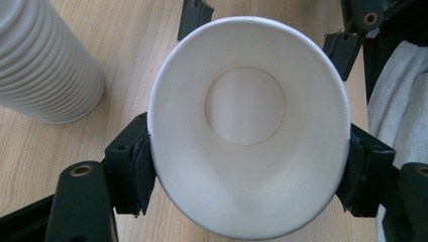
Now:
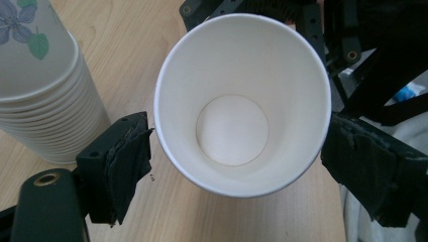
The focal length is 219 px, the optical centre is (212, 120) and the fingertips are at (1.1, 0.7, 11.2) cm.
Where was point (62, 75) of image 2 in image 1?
[10, 10]
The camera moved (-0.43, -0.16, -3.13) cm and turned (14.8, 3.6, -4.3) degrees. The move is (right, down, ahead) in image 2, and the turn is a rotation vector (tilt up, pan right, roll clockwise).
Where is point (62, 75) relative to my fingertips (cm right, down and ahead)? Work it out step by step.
Match in image 1: (10, 10)
Lens distortion: small
Corrected for the turn = (10, 10) rotated by (-14.8, -3.6, 4.3) degrees = (12, 56)
Parallax in x = 12 − 62 = -50 px
Pixels from centre = 12 − 212 = -200 px
Depth = (focal length × move right − pixels from centre × move ahead) ÷ parallax = (219 × (-0.43) − (-200) × (-3.13)) ÷ (-50) = (-94.17 − 626) ÷ (-50) = -720.17 ÷ (-50) = 14.4 cm
Right of the camera = (x − centre x) × depth ÷ focal length = (62 − 212) × 14.4 ÷ 219 = -9.9 cm
Down from the camera = (y − centre y) × depth ÷ focal length = (75 − 120) × 14.4 ÷ 219 = -3.0 cm
From the fingertips = (right, down, depth) − fingertips = (-9.9, -3.0, 14.4) − (1.1, 0.7, 11.2) = (-11.0, -3.7, 3.2) cm
Between the fingers? no
